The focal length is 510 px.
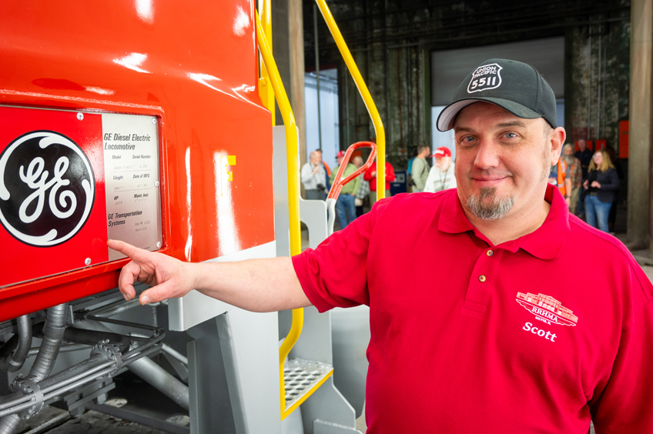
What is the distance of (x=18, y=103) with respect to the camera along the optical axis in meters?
0.80

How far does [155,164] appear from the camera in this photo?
1064mm

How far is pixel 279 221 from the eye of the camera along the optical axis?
239 centimetres

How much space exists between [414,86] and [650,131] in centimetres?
733

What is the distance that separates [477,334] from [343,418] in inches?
59.7

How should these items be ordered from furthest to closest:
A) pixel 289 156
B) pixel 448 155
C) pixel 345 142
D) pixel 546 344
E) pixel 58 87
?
pixel 345 142 > pixel 448 155 > pixel 289 156 > pixel 546 344 > pixel 58 87

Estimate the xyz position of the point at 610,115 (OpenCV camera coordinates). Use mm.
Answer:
(6666, -2377, 11858)

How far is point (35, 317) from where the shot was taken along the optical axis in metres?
1.27

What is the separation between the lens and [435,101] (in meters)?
14.5

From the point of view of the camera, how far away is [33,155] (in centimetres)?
83

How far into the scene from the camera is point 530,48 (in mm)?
12838

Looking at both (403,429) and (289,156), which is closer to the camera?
(403,429)

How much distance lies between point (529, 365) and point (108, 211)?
91 cm

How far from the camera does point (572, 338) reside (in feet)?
3.49

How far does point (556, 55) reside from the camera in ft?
41.6

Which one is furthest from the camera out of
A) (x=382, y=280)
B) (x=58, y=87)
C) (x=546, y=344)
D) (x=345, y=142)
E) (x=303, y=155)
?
(x=345, y=142)

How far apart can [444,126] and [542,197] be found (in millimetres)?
311

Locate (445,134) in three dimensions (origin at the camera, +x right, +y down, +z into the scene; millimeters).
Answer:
(3284, -2281, 13983)

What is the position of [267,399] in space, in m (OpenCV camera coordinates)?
(-0.18, 0.56, 1.54)

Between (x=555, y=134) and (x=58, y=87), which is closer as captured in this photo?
(x=58, y=87)

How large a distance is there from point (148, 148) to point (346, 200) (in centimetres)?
825

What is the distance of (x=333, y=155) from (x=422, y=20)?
5558mm
